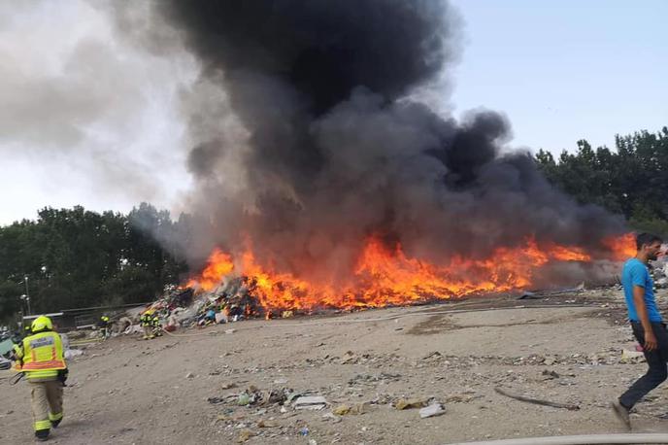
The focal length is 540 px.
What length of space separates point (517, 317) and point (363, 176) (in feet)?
43.2

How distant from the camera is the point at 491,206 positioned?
2356cm

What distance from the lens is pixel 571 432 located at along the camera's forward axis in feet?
14.6

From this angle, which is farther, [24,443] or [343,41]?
[343,41]

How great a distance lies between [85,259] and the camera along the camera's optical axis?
4766cm

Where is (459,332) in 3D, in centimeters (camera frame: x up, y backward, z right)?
(-234, -1148, 267)

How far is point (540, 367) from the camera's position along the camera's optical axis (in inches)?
289

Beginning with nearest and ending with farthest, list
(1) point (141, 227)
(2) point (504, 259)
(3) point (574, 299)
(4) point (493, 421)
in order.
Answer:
(4) point (493, 421) < (3) point (574, 299) < (2) point (504, 259) < (1) point (141, 227)

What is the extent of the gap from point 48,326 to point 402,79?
24077 mm

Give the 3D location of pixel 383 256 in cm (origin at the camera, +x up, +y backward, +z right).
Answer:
(-153, -2459, 223)

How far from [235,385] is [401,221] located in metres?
17.2

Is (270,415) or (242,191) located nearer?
(270,415)

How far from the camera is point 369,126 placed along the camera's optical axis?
2438 centimetres

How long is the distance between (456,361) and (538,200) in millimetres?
17747

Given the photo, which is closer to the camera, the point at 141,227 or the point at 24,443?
the point at 24,443

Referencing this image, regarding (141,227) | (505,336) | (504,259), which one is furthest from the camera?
(141,227)

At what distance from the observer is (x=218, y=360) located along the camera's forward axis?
38.1 feet

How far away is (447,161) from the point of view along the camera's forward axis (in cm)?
2639

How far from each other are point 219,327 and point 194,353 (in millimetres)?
6701

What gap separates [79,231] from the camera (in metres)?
48.9

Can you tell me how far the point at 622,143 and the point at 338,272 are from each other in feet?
137

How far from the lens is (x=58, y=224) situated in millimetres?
49219

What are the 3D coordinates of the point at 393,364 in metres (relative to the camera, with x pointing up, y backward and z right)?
(-2.37, -8.98, 0.99)
